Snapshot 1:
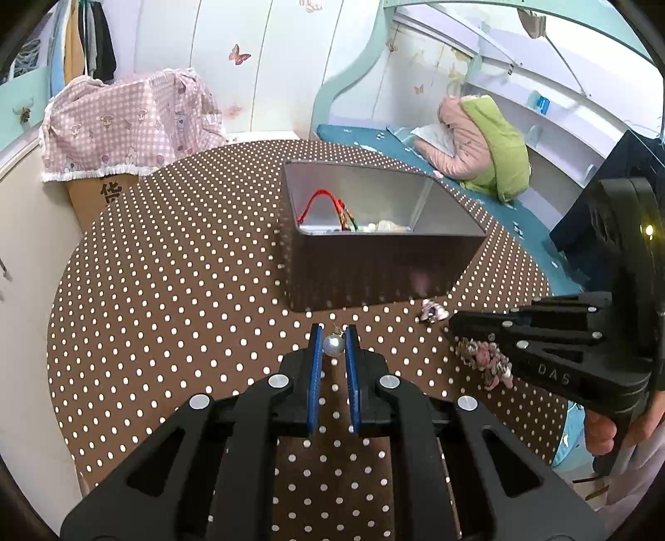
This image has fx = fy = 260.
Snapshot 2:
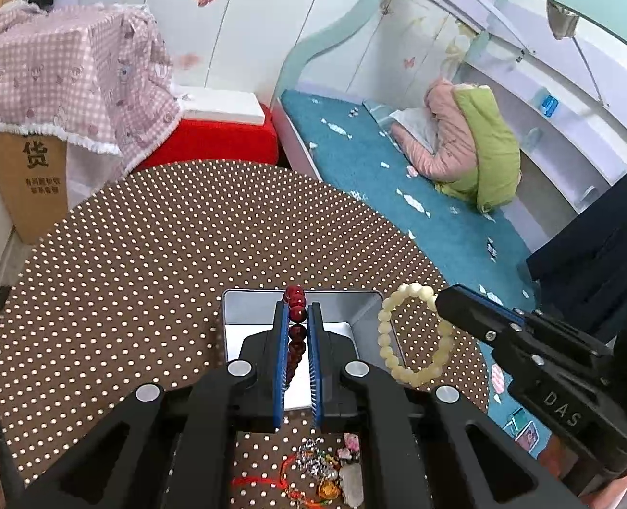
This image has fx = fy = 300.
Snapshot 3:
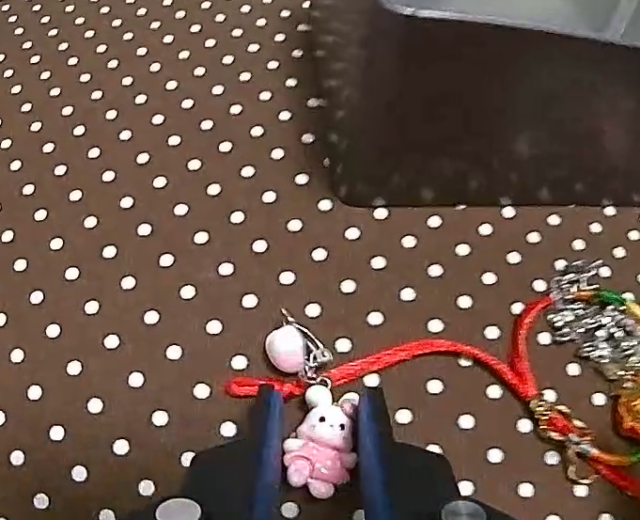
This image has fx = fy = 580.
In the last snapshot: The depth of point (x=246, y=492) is 9 centimetres.
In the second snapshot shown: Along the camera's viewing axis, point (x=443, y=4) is 112 centimetres out.
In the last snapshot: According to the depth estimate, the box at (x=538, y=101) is 14 centimetres from the camera.
